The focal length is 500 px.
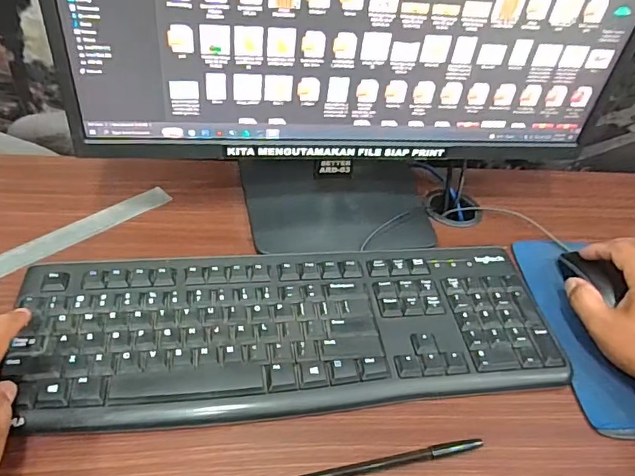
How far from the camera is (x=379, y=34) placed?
1.386ft

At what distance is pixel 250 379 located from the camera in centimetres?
36.8

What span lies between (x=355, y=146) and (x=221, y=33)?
0.16 metres

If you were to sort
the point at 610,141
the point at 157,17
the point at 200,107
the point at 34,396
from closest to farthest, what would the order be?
the point at 34,396 → the point at 157,17 → the point at 200,107 → the point at 610,141

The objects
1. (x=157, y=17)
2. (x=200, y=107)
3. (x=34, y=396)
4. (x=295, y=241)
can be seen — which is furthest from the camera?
(x=295, y=241)

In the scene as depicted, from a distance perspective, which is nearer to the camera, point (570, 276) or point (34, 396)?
point (34, 396)

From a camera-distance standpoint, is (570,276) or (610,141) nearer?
(570,276)

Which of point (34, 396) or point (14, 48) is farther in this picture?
point (14, 48)

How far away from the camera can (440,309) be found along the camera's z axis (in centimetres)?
43.5

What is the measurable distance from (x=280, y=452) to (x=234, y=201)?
0.28 meters

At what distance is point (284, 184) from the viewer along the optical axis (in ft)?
1.83

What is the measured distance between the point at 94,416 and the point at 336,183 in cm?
33.7

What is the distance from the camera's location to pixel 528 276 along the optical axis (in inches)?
19.86

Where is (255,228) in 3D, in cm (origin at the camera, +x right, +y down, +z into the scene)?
(-6.3, -0.9, 51.3)

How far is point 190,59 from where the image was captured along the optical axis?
0.41 metres

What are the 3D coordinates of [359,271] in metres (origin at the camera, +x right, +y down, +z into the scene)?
(0.038, 0.030, 0.457)

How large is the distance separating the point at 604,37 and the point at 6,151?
641 mm

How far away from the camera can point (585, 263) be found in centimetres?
48.2

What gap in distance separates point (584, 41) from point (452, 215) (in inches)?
8.44

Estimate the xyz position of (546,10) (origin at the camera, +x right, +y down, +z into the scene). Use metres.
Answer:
(0.191, -0.190, 0.433)

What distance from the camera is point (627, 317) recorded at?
1.335 ft

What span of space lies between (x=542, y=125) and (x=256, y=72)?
290 millimetres

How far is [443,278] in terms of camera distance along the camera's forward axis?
46.1 cm
